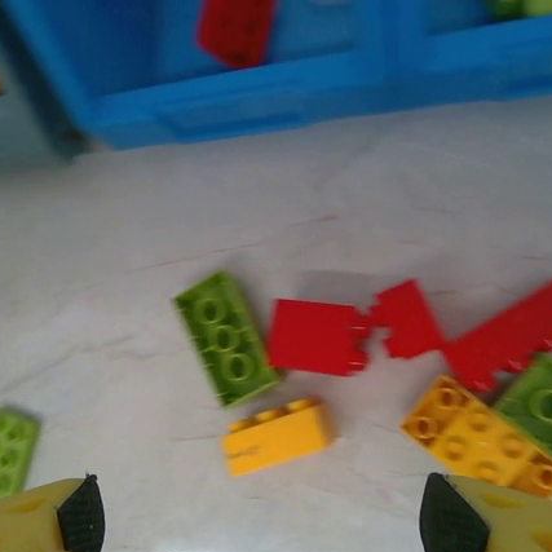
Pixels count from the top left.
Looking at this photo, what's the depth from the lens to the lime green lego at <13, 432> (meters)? 0.300 meters
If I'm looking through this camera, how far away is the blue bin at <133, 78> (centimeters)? 28.2 centimeters
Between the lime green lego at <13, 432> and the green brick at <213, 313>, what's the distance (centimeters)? 14.7 centimeters
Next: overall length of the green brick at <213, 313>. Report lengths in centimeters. 6.3 centimeters
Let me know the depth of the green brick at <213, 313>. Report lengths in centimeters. 26.0 centimeters
